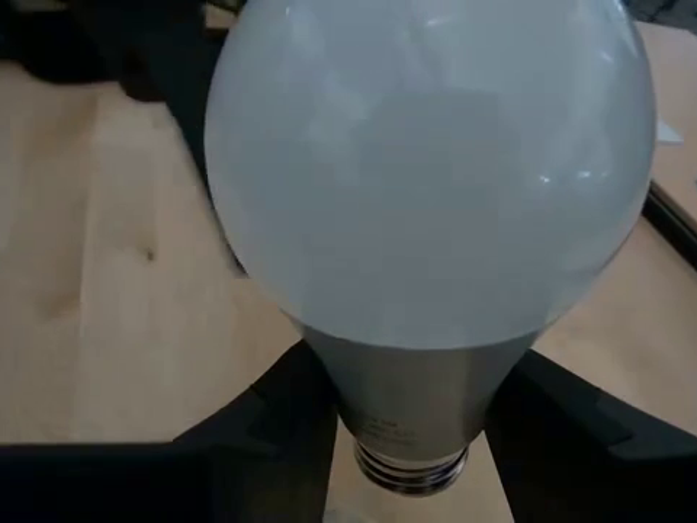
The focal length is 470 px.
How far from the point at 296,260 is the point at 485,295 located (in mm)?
25

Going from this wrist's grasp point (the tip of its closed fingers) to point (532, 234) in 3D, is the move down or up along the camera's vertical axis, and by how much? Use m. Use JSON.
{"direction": "up", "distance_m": 0.022}

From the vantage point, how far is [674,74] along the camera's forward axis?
34.83 inches

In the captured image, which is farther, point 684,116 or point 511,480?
point 684,116

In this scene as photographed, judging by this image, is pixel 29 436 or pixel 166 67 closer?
pixel 166 67

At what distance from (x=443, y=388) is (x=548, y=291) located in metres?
0.02

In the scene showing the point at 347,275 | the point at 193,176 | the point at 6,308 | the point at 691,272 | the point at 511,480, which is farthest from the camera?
the point at 691,272

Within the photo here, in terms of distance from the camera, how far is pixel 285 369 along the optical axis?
0.08 metres

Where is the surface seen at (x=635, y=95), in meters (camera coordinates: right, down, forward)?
(0.037, -0.022, 0.060)

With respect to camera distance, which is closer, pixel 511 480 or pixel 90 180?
pixel 511 480

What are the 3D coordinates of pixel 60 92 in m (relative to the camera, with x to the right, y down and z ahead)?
(-0.251, -0.147, 0.415)

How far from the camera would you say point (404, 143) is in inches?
2.19

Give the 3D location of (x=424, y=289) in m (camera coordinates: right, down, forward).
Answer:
(0.010, 0.004, 0.060)

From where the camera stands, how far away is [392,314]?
6.2cm

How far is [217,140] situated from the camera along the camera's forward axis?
0.214 feet

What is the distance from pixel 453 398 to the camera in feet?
0.25

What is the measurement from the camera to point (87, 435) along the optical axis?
0.23 metres

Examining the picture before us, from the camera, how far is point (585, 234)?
2.34 inches

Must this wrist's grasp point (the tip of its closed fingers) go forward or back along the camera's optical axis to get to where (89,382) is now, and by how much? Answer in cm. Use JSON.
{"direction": "forward", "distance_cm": 14.0}

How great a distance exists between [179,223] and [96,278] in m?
0.07

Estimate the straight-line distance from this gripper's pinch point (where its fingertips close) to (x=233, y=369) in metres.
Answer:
0.18

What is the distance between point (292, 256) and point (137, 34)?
0.08 metres

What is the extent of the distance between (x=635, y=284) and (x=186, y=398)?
1.245ft

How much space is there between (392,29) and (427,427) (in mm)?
64

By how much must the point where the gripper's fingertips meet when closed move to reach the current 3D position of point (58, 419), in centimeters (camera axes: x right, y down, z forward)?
(-15.6, 5.8, 12.4)

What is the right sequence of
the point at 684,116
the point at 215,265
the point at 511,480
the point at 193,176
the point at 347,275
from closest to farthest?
the point at 347,275 < the point at 511,480 < the point at 215,265 < the point at 193,176 < the point at 684,116

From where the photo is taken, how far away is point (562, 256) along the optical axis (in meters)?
0.06
